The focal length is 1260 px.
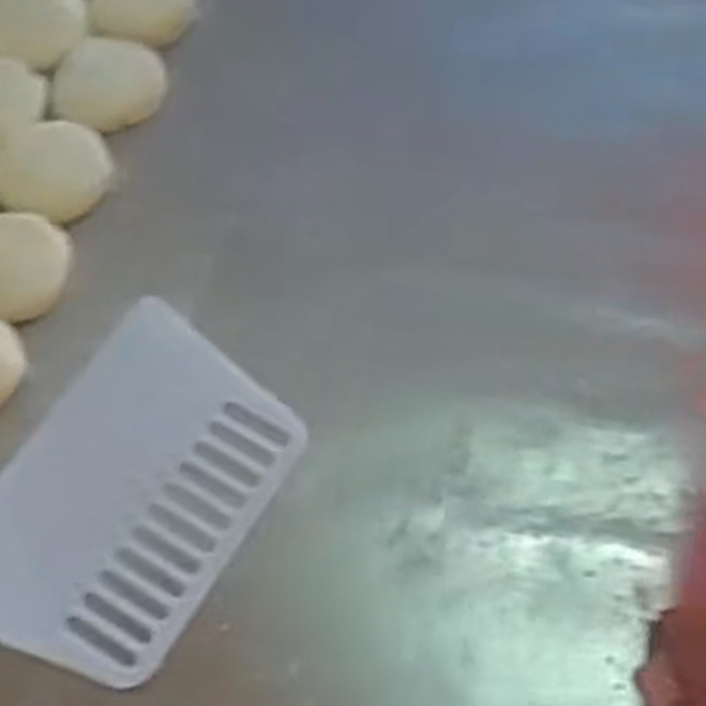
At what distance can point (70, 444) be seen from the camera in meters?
0.59

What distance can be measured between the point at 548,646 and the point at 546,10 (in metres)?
0.34

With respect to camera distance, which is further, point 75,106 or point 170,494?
point 75,106

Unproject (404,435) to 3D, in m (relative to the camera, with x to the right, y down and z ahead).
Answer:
(0.024, 0.037, 0.582)

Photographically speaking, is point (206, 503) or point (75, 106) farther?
point (75, 106)

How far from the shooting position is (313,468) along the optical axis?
57.6 cm

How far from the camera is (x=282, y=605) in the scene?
548 millimetres

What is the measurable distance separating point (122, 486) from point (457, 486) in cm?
15.0

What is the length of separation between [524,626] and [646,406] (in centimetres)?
11.7

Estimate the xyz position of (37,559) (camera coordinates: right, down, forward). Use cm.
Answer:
(-13.8, 9.0, 57.2)

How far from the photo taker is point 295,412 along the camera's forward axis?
0.59 meters

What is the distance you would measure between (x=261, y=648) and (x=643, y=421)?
0.20 metres

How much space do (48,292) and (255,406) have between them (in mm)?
121

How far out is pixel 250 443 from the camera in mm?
582

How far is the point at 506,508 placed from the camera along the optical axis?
56.5cm

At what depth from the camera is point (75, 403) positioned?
1.965ft

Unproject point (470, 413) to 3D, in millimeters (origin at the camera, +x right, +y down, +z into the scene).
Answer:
(55, 28, 586)

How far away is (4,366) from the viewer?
606 millimetres

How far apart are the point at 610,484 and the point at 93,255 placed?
27.5 cm

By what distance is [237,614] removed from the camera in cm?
55.0
